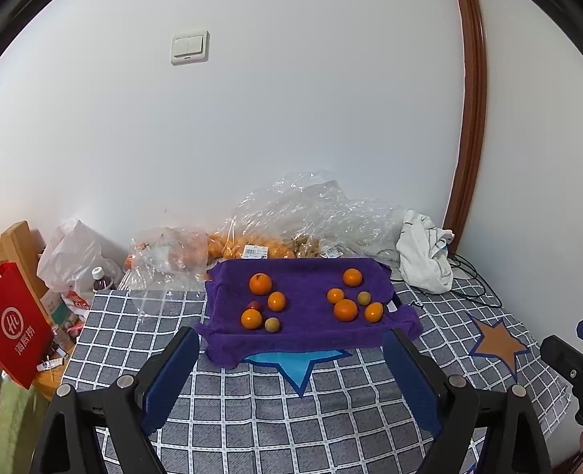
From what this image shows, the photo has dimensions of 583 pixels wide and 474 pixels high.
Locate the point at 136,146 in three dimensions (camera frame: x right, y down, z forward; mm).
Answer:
(-385, -235, 500)

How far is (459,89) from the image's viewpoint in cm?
53.6

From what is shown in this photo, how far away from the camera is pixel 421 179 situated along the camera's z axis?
662mm

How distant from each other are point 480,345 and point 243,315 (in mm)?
453

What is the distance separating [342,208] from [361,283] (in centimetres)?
20.2

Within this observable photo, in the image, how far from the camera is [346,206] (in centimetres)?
61.3

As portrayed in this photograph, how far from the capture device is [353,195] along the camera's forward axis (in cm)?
65.5

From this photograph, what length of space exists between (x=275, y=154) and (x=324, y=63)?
0.268 meters

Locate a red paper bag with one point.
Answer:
[12, 325]

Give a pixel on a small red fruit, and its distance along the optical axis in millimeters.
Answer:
[254, 305], 408 millimeters

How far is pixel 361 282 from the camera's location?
1.615ft

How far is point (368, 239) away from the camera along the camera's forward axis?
2.053ft

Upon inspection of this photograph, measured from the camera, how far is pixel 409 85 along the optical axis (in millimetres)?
529

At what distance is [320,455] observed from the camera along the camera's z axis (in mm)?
202

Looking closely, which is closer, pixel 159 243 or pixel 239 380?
pixel 239 380

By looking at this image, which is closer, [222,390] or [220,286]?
[222,390]

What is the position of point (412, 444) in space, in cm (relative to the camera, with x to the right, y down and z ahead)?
(15.8, 25.8, 20.2)

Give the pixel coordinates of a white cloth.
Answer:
(426, 251)

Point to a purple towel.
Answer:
(307,329)

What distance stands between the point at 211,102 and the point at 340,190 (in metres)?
0.391

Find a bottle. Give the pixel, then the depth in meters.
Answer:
(101, 280), 0.443 meters

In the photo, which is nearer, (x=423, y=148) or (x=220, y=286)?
(x=220, y=286)

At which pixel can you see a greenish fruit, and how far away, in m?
(363, 297), 0.441 m
